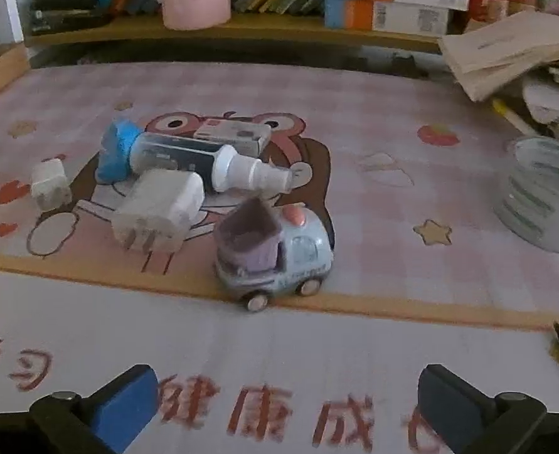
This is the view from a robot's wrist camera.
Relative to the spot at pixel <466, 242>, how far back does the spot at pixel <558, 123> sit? 48 millimetres more distance.
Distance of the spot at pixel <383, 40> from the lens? 500 millimetres.
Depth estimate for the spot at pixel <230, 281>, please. I'd say 228 millimetres.
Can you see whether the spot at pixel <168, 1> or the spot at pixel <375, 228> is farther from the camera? Probably the spot at pixel <168, 1>.
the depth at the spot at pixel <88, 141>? 387 millimetres from the camera.
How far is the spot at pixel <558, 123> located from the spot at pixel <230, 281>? They're about 289 millimetres apart.
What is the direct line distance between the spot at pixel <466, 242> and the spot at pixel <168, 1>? Approximately 437 millimetres.
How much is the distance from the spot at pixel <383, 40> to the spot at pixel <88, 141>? Just about 337 millimetres.
